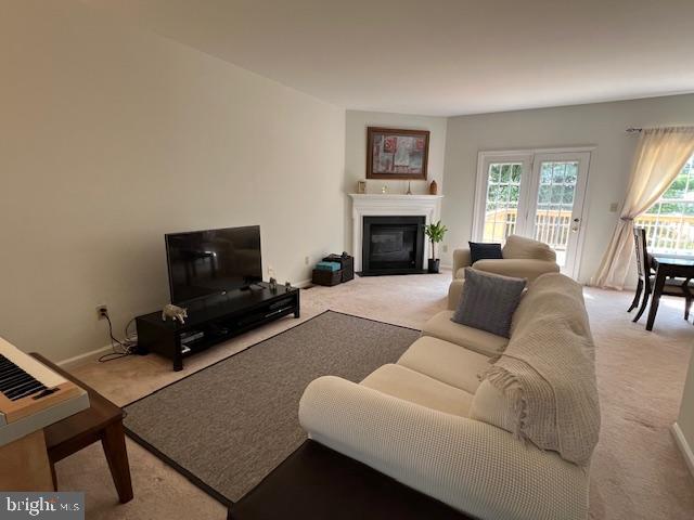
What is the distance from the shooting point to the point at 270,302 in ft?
11.0

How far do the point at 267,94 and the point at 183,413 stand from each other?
3.30 m

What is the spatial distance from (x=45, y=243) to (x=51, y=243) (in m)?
0.03

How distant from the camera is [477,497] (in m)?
0.91

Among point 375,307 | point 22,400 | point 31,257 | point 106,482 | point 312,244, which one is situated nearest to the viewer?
point 22,400

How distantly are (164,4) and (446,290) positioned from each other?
4.19 metres

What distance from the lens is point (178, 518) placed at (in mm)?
1457

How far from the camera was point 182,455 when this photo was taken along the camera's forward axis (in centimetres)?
177

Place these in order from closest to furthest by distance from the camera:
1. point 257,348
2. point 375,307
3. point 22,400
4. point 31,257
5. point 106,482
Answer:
point 22,400 → point 106,482 → point 31,257 → point 257,348 → point 375,307

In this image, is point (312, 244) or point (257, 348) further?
point (312, 244)

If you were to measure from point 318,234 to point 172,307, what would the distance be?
266 centimetres

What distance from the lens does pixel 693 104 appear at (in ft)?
14.0

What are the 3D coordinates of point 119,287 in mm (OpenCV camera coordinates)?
(-1826, 222, 2809)

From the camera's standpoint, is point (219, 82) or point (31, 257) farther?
point (219, 82)

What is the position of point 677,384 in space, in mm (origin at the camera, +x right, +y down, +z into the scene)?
(2403, 903, 2543)

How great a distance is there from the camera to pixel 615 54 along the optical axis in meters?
3.02

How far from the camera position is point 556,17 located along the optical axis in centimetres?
240

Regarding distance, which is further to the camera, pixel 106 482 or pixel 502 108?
pixel 502 108

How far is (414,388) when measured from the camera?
168cm

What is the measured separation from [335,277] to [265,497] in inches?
154

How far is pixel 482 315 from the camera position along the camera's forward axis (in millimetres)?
2312

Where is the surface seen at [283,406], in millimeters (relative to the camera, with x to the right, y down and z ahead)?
(-397, 920, 2188)

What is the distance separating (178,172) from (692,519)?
3884 mm
